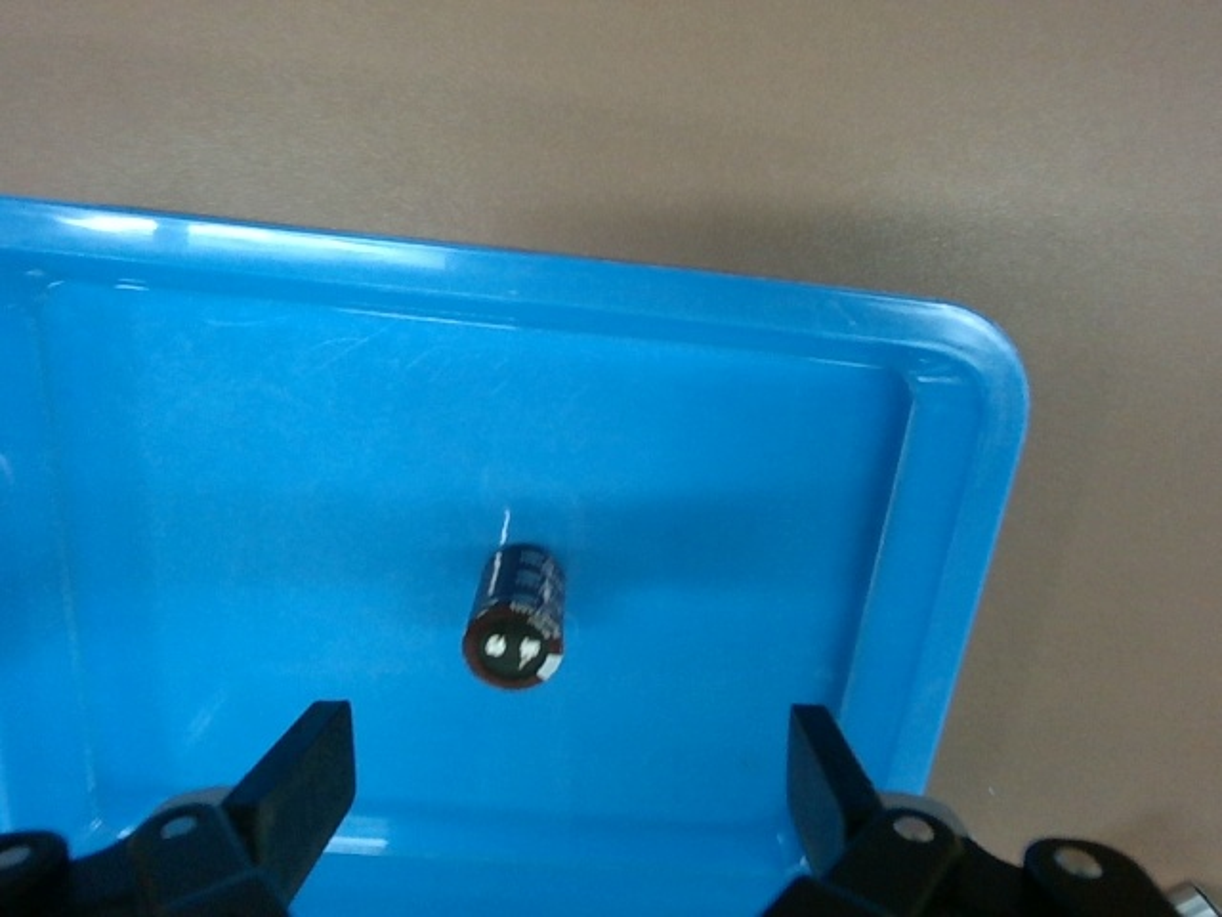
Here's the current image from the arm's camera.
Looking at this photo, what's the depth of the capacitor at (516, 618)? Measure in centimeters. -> 21.9 cm.
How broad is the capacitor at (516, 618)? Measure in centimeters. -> 2.9 cm.
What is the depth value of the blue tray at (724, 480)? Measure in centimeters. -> 26.1 cm.
